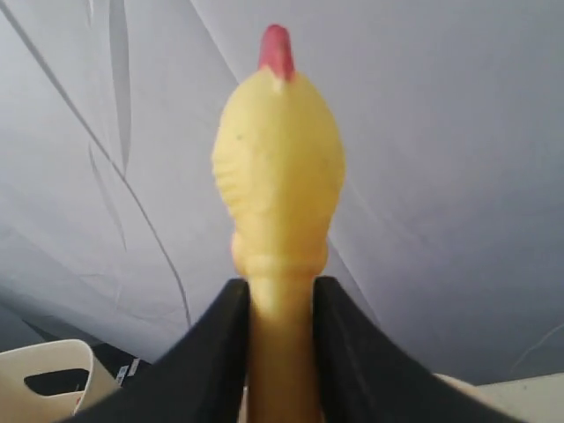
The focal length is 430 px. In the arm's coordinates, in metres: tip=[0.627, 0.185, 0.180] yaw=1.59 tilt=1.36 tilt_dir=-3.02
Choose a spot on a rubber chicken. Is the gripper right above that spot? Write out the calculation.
Rubber chicken: pixel (278, 156)
Spot straight below the gripper: (279, 307)
Gap right in the picture ~ 0.019 m
Gap up in the picture ~ 0.004 m
Picture right, in the arm's axes = (cos(yaw), sin(yaw)) = (cos(1.59), sin(1.59)) = (-0.019, 1.000)
Picture up, in the arm's axes = (-sin(yaw), cos(yaw)) = (-1.000, -0.019)
Move = gap right * picture right + gap up * picture up = 0.019 * (-0.019, 1.000) + 0.004 * (-1.000, -0.019) = (-0.004, 0.019) m
Target = tip + move = (0.627, 0.185) + (-0.004, 0.019) = (0.623, 0.204) m
Distance to move = sqrt((-0.004)**2 + 0.019**2) = 0.019 m
Lined up (within 0.02 m)? 0.019 < 0.02, so yes
